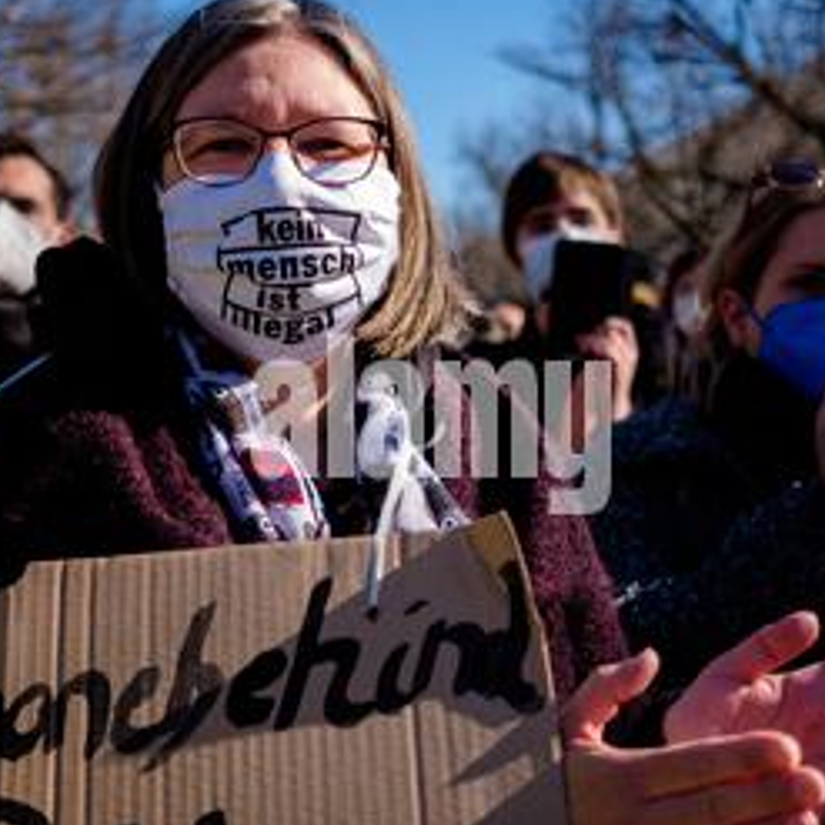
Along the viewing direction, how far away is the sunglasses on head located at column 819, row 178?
198.0 centimetres.
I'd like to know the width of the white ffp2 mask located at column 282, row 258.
14.6 centimetres.
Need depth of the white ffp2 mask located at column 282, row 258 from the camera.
142.7 centimetres.
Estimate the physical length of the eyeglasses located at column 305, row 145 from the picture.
13.4 centimetres.
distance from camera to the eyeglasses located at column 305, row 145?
145.4 centimetres.
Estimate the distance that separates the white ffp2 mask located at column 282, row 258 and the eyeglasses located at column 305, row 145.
8.1 centimetres.
